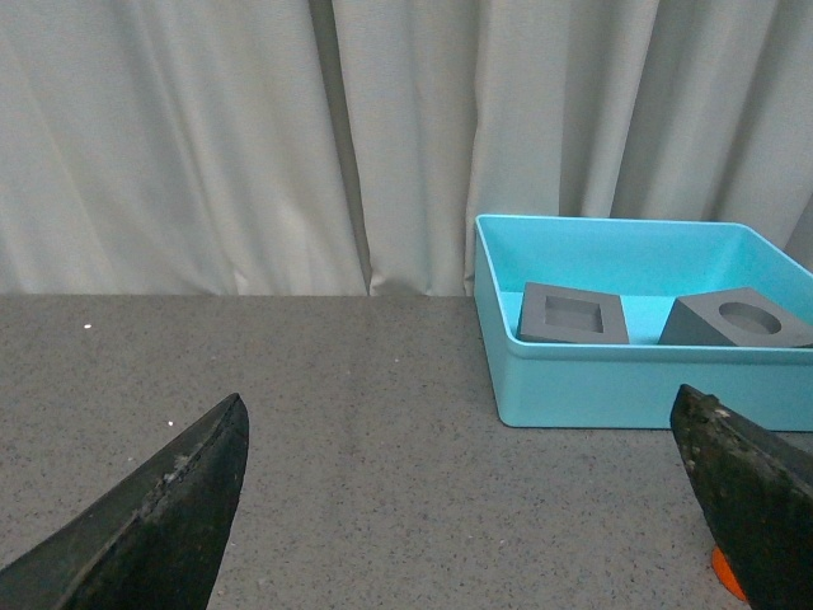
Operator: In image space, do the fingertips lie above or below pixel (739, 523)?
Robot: above
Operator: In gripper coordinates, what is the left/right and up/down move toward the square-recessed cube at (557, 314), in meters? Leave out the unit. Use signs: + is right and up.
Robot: 0.132, -0.171
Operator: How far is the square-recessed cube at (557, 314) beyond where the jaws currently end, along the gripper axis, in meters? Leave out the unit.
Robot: 0.331
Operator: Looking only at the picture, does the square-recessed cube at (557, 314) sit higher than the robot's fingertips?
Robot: yes
